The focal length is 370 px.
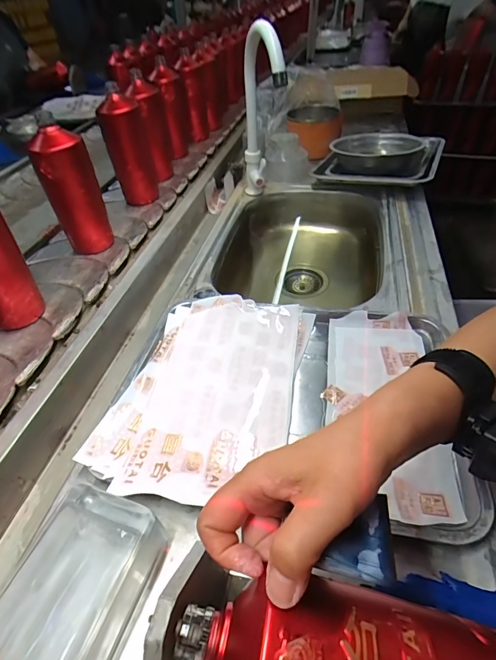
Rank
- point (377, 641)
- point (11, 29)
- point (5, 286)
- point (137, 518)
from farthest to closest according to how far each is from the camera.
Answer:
1. point (11, 29)
2. point (5, 286)
3. point (137, 518)
4. point (377, 641)

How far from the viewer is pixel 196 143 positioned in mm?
1060

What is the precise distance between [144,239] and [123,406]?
1.242 ft

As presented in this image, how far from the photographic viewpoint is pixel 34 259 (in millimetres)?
655

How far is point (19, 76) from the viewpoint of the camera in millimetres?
1510

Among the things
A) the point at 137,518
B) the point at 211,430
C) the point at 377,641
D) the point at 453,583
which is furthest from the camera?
the point at 211,430

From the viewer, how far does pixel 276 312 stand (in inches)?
20.64

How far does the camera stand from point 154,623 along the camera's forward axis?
191 mm

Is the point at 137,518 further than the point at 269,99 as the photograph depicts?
No

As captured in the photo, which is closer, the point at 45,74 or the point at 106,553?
the point at 106,553

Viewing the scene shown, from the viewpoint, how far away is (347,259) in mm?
806

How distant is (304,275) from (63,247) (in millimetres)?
462

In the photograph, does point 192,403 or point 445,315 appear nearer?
point 192,403

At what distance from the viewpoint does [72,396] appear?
45.8 cm

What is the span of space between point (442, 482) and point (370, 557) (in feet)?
0.677

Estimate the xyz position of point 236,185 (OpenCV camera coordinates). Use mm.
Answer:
(-28, -353, 910)

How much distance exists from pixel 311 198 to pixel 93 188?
1.591ft

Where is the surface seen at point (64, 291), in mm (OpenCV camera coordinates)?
(-290, -61, 589)

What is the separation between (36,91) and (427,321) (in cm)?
178.0

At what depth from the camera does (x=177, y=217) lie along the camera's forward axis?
0.704 meters

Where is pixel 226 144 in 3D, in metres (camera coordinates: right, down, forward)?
(-0.060, -0.531, 1.067)

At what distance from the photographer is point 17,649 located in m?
0.254

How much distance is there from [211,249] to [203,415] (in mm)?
362
